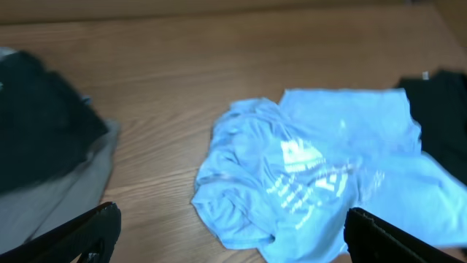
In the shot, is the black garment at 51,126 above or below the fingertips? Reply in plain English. The black garment at 51,126 appears above the fingertips in the shot.
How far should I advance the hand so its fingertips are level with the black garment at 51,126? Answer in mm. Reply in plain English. Moving straight along its axis, the tool tip reaches the level of the black garment at 51,126 after 207mm.
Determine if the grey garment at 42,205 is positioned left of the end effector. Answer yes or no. Yes
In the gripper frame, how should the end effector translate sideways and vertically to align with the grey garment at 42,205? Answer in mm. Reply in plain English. To center the grey garment at 42,205 on the tool axis, the gripper moves 260mm left and 158mm down.
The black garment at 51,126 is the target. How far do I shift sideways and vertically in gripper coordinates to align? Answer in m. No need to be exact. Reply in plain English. The in-plane displacement from the gripper axis to the black garment at 51,126 amounts to 0.24m left and 0.06m down.
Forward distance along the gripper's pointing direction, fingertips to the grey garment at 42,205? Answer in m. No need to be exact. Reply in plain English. In the pointing direction, the distance still to close between the jaws and the grey garment at 42,205 is 0.17m.
